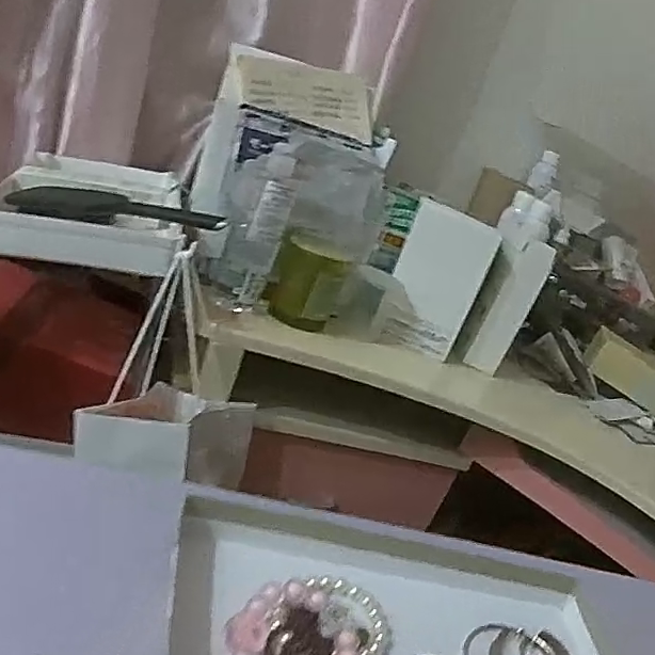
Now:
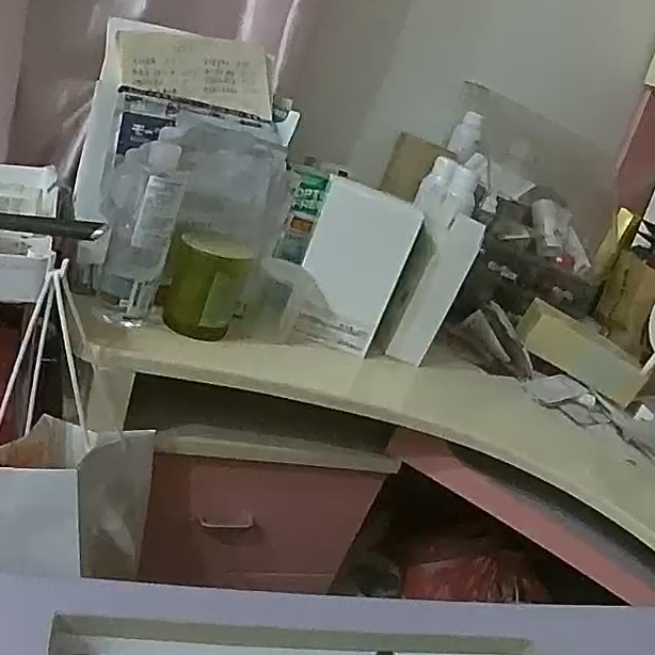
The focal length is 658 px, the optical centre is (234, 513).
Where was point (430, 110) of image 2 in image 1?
[511, 148]
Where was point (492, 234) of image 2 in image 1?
[563, 263]
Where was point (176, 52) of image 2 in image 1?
[290, 77]
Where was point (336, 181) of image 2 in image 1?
[425, 203]
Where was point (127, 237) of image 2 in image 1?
[243, 234]
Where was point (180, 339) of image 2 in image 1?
[284, 327]
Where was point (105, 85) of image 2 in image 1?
[225, 102]
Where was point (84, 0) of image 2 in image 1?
[206, 24]
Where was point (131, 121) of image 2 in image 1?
[250, 135]
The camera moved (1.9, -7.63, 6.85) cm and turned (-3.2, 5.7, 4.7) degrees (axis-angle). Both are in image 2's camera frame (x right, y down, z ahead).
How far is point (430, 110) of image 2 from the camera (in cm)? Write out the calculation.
Match in image 1: (511, 148)
Lens distortion: too large to triangulate
Depth by eye ≈ 85.3 cm
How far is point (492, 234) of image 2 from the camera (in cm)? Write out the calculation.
Match in image 1: (563, 263)
Lens distortion: too large to triangulate
Depth by eye ≈ 86.6 cm
